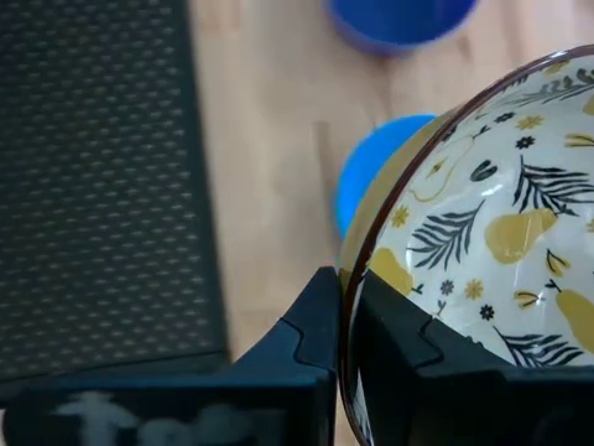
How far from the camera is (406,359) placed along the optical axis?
0.063 m

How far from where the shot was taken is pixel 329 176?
0.310m

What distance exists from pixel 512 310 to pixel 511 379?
0.114m

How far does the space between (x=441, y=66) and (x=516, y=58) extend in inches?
2.45

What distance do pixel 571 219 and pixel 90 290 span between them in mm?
305

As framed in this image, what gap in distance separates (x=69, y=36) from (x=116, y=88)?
0.178ft

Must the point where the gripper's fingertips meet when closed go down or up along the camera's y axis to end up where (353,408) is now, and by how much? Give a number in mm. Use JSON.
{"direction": "down", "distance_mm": 22}

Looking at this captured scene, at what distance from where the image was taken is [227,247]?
0.308 metres

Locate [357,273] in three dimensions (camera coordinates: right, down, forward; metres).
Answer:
(0.013, 0.011, 0.086)

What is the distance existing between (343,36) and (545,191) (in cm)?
23.1

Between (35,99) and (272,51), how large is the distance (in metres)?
0.183

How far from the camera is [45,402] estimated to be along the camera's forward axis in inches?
1.33

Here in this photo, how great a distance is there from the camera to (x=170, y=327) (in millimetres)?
304

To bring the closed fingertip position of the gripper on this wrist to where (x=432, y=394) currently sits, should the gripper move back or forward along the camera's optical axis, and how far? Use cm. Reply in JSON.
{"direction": "back", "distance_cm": 5.4}

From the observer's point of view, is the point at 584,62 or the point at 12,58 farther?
the point at 12,58

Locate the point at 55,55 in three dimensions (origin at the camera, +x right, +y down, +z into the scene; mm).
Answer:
(-184, -128, 311)

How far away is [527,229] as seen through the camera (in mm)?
132

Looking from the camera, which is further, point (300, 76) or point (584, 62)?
point (300, 76)

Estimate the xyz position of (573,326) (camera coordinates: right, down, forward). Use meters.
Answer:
(0.095, 0.035, 0.133)

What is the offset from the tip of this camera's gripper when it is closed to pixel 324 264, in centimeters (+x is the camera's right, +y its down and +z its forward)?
(0.7, 1.3, 19.9)

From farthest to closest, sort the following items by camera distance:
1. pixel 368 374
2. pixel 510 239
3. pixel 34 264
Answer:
pixel 34 264 → pixel 510 239 → pixel 368 374

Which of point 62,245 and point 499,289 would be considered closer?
point 499,289

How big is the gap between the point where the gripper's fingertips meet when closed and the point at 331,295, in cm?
2.4

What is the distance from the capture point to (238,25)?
0.314 meters

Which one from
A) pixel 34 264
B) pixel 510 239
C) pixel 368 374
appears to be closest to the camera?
pixel 368 374

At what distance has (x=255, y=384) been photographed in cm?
3.4

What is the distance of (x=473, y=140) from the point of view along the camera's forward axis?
4.45 inches
